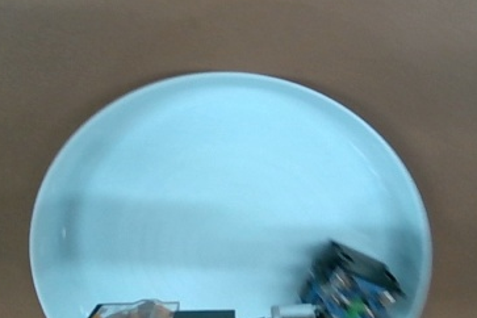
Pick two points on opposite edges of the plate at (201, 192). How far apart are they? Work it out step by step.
Physical size ≈ 17.7 cm
Edge pixels: (38, 193), (430, 241)
Apparent size = √((430 - 38)² + (241 - 193)²) = 395 px
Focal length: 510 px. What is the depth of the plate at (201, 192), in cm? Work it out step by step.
Depth = focal length × physical size / apparent size = 510 × 17.7 / 395 = 22.9 cm
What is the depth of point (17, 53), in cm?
22.6
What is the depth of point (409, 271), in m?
0.24
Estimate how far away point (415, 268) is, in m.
0.24
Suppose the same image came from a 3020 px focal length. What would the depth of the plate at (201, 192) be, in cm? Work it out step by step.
Depth = focal length × physical size / apparent size = 3020 × 17.7 / 395 = 135.3 cm
